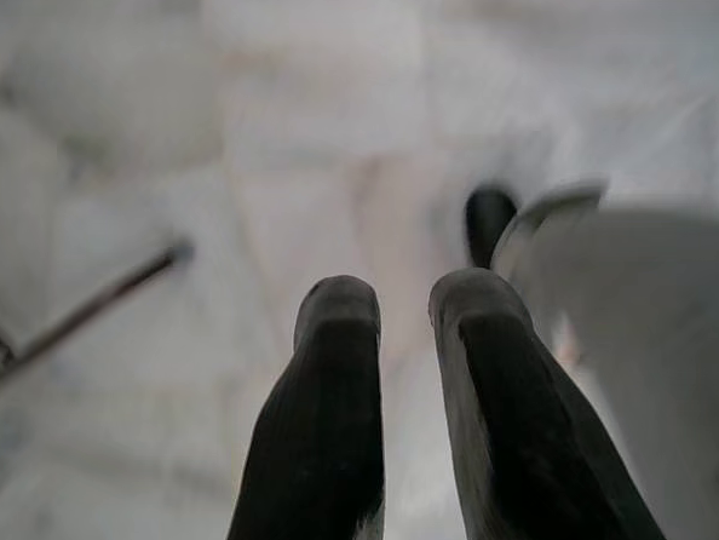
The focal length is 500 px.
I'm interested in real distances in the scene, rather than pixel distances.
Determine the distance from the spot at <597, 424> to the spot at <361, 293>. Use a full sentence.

Measured point to point, the spot at <597, 424> and the spot at <361, 293> are 4.1cm apart.

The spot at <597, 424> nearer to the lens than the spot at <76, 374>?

Yes.

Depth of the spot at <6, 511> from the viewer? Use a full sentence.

From the look of it, the spot at <6, 511> is 85.2cm from the camera.

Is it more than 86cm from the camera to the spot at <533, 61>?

No.

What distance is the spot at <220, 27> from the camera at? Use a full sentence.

The estimated depth of the spot at <220, 27> from the camera is 60.8cm.

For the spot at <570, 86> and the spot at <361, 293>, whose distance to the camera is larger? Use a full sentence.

Between the spot at <570, 86> and the spot at <361, 293>, the one lying at greater depth is the spot at <570, 86>.

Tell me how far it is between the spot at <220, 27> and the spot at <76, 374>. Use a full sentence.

Going straight from the spot at <220, 27> to the spot at <76, 374> covers 57.3cm.

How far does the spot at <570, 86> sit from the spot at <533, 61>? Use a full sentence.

As the crow flies, the spot at <533, 61> to the spot at <570, 86> is 5.3cm.

